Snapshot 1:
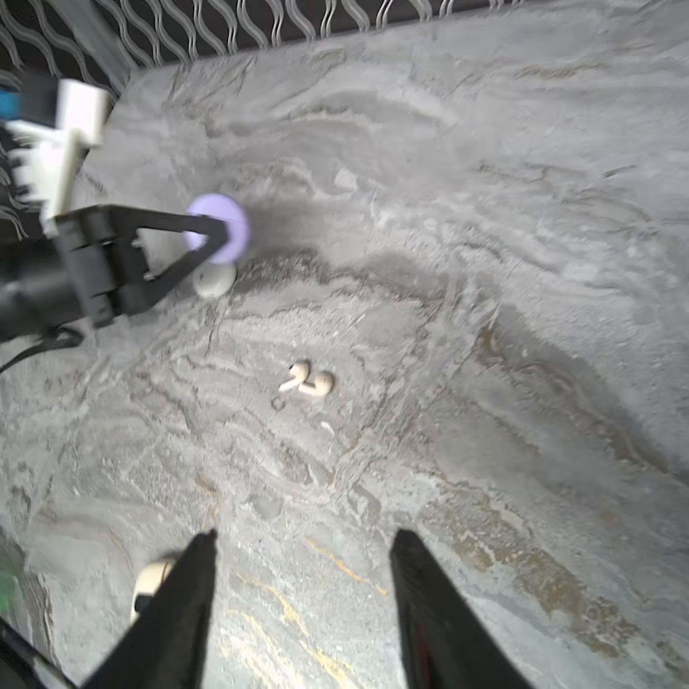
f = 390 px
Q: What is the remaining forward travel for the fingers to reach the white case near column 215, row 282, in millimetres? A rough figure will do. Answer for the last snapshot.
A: about 317 millimeters
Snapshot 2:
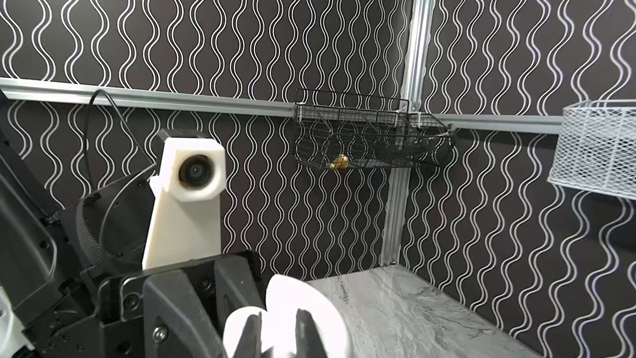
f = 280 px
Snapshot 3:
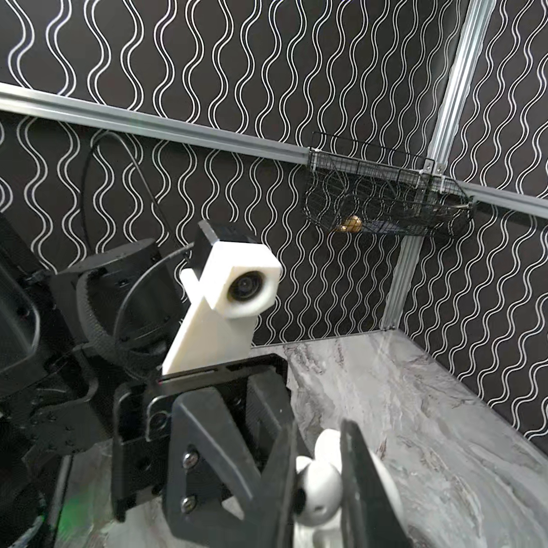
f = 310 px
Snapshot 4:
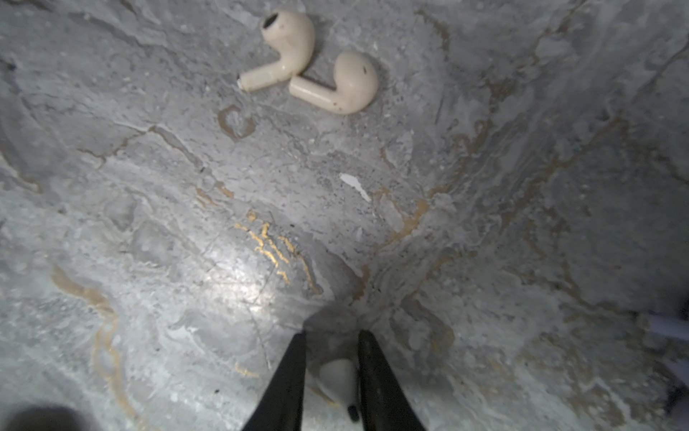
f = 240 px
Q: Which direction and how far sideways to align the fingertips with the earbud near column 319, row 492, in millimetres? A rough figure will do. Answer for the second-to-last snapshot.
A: right by 1 millimeter
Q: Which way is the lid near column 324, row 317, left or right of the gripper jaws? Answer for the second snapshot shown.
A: right
